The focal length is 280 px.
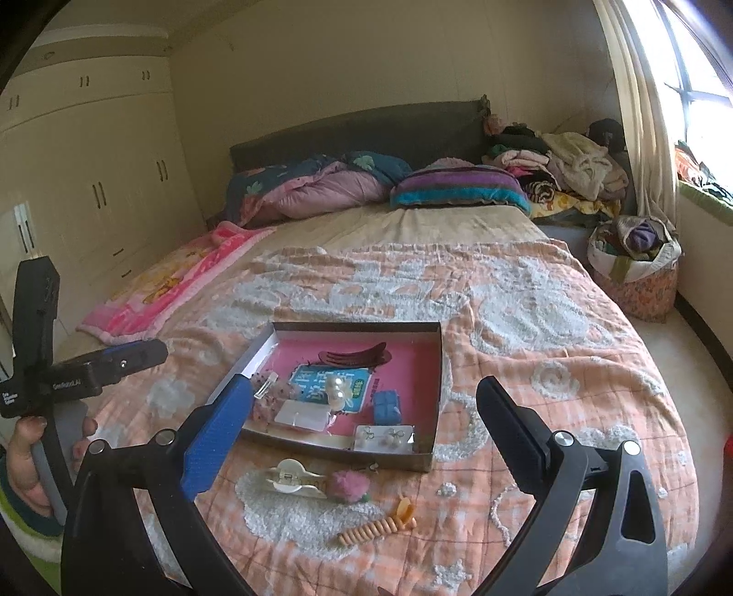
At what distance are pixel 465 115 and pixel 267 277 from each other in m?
1.829

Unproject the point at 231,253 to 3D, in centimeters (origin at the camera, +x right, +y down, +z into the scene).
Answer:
(-54.0, -19.2, 104.4)

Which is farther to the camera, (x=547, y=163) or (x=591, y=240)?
(x=547, y=163)

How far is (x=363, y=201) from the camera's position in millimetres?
1373

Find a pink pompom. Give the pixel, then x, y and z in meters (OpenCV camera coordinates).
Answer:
[348,486], at (-0.015, 0.183, 0.234)

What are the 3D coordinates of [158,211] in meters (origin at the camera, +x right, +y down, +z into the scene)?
(-1.980, -0.865, 2.075)

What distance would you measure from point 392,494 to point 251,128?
2.779 m

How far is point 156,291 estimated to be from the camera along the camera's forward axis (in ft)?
2.835

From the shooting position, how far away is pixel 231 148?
2103 mm

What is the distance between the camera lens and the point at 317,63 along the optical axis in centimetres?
172.1

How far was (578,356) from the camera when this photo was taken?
32.7cm

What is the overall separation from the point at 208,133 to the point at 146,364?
2990 mm

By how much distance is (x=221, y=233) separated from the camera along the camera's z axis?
1.297 m

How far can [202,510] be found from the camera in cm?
22.7

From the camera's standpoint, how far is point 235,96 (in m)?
1.933

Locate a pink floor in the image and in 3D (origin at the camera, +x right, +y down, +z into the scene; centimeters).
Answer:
(412, 353), at (7.4, 8.0, 42.0)

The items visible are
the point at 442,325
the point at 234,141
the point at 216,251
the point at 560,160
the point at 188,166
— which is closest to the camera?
the point at 442,325

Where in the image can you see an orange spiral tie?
(376, 527)

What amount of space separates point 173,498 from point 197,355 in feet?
1.773

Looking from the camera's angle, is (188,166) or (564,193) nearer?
(564,193)
